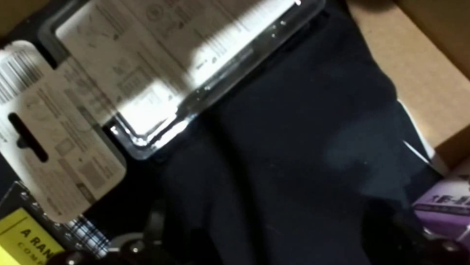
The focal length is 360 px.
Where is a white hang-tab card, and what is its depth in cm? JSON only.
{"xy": [36, 106], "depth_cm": 17.6}
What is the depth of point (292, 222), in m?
0.200
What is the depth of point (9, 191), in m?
0.206
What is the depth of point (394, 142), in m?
0.193
